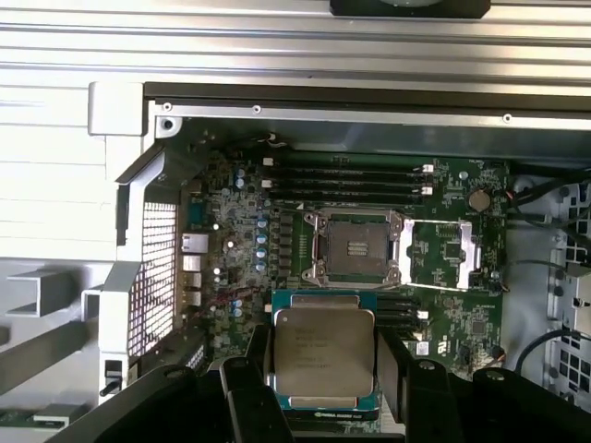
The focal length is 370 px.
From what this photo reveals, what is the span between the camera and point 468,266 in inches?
12.45

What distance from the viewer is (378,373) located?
0.152 m

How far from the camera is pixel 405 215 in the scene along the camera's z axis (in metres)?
0.349

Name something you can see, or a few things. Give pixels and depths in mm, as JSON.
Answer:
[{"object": "cpu", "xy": [323, 354], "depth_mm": 157}, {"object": "metal-framed socket", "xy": [355, 247], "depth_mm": 350}]

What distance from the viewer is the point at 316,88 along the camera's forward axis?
201mm

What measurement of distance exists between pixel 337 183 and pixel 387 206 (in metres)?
0.052

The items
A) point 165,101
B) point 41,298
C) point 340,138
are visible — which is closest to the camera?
point 165,101

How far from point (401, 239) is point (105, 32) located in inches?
14.40

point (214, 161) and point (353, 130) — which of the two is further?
point (214, 161)

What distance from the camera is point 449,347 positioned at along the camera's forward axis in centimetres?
35.3

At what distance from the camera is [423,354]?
353mm

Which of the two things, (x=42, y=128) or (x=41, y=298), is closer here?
(x=41, y=298)

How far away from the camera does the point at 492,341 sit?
1.154 ft

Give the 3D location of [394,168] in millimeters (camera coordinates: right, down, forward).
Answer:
(93, -54, 345)

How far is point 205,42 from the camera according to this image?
0.372 m

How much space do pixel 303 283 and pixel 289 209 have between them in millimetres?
73

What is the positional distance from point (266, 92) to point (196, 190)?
6.02 inches

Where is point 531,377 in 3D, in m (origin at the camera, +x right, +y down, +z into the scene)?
(0.241, 0.156, 0.369)
